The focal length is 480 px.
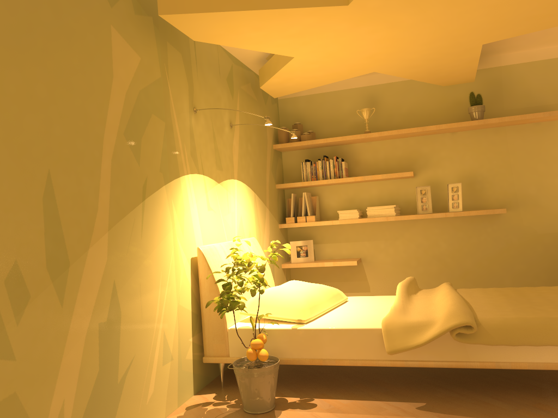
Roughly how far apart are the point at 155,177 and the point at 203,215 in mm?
607

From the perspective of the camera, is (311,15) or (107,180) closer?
(107,180)

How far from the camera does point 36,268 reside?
1838 mm

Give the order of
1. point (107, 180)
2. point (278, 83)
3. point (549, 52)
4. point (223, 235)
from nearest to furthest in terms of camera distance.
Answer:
point (107, 180) < point (223, 235) < point (278, 83) < point (549, 52)

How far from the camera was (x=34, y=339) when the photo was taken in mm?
1803

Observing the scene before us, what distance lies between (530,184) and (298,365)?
2.75 m

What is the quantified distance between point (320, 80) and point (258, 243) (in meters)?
1.44

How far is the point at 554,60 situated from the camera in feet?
14.3

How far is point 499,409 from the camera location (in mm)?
2415

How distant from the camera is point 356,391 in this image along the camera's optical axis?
2801mm

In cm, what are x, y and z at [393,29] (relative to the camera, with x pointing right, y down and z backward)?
(71, -112, -300)

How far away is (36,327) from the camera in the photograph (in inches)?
71.5

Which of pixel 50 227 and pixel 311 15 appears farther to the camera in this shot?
pixel 311 15

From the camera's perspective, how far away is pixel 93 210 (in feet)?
7.13

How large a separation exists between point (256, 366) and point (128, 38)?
1.87 metres

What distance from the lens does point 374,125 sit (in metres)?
4.84

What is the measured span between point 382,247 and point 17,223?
366cm

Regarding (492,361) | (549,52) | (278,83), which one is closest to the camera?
(492,361)

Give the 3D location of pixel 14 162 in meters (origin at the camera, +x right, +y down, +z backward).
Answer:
(-0.97, -0.17, -1.78)

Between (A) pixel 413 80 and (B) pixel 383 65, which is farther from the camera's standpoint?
(A) pixel 413 80

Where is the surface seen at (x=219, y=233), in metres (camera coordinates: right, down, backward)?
(-0.43, 0.18, -3.45)

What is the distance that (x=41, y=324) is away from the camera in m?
1.84

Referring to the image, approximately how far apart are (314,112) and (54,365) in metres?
3.74
